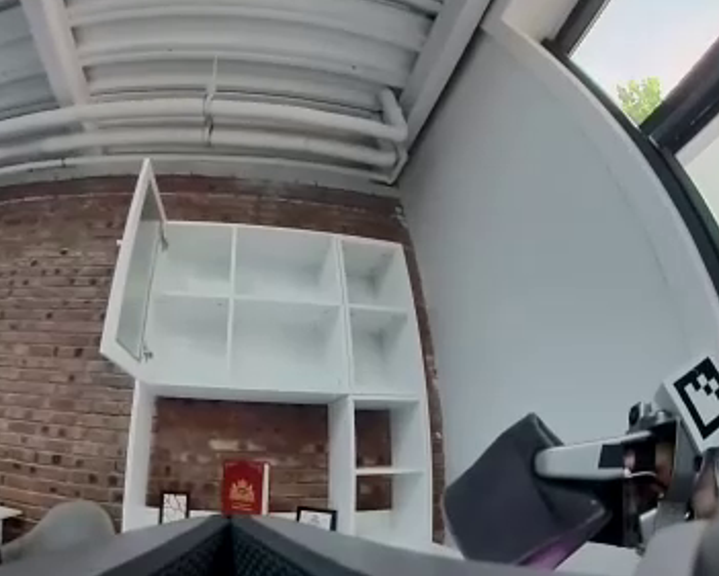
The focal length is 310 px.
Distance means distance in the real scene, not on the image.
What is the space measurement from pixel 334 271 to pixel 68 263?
127.7cm

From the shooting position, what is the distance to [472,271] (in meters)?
1.51

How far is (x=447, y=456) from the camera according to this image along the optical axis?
136.4cm

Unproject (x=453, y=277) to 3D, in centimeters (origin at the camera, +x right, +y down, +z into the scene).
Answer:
(46.1, -5.6, 161.8)

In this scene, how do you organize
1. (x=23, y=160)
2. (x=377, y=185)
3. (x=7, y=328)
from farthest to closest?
(x=377, y=185)
(x=23, y=160)
(x=7, y=328)

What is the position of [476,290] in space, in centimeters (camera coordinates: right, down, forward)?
(52.3, -0.2, 147.1)

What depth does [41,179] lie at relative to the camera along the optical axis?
1.25 meters

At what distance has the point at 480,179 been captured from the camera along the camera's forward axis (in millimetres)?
1532

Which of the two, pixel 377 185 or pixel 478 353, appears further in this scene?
pixel 377 185

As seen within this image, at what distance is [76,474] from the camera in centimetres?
67.8

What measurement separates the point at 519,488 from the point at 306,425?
3.551 feet

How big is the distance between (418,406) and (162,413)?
0.98 m

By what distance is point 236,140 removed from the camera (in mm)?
1511

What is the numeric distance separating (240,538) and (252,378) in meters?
1.14

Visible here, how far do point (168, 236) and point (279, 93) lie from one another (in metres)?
1.17

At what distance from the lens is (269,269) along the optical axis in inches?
54.68

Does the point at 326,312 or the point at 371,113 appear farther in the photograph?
the point at 371,113

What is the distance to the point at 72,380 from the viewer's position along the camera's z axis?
0.84m

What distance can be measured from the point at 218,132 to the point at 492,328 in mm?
1575

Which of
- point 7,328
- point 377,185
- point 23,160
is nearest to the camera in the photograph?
point 7,328

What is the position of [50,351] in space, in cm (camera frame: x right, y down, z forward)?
(-127.4, 20.2, 85.0)

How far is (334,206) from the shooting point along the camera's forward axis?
1914 millimetres

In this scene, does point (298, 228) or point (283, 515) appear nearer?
point (283, 515)
